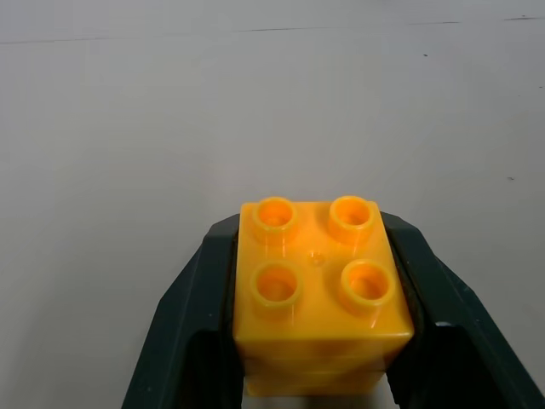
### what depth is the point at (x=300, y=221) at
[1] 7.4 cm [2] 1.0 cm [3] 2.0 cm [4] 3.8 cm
1

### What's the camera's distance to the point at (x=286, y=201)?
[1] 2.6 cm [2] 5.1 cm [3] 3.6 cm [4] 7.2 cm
4

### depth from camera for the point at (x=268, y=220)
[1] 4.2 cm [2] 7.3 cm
2

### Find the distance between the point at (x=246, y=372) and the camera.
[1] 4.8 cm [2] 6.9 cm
2

